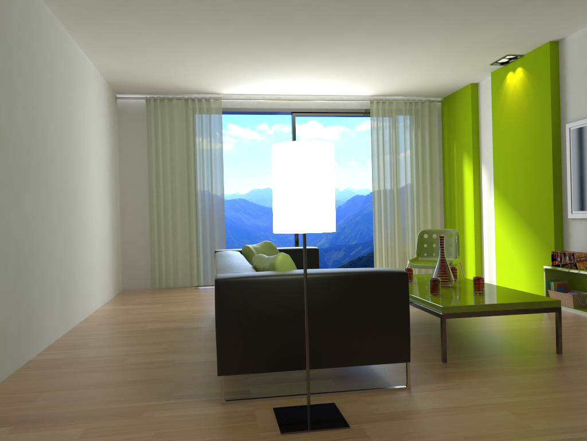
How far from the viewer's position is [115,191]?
658 cm

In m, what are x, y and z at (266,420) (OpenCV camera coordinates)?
(-0.12, 0.91, 2.31)

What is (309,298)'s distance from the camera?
8.42 ft

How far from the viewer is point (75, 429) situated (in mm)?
2263

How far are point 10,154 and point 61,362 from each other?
138cm

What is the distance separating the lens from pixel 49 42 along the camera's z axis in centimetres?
403

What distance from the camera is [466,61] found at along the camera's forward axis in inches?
226

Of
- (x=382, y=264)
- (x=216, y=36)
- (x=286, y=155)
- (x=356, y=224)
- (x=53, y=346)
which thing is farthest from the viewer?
(x=356, y=224)

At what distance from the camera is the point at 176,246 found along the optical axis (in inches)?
271

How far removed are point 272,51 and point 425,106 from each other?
10.1 feet

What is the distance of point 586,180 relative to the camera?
4780mm

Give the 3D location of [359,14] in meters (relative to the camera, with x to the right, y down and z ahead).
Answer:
(0.56, -1.76, 4.34)

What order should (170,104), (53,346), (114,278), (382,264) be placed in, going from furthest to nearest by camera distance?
(382,264)
(170,104)
(114,278)
(53,346)

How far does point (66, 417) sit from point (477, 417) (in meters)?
1.90

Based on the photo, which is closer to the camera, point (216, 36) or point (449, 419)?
point (449, 419)

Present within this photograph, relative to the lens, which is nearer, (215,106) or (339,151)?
(215,106)

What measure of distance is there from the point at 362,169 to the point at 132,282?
7941 mm

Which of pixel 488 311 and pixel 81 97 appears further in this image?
pixel 81 97

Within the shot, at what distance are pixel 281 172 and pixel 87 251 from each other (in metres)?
3.51

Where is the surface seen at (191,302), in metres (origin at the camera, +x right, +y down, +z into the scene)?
(-1.15, 0.92, 5.72)

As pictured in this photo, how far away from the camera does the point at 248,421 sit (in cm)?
230

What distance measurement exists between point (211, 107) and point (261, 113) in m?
0.77

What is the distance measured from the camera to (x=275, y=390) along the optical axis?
2703 mm
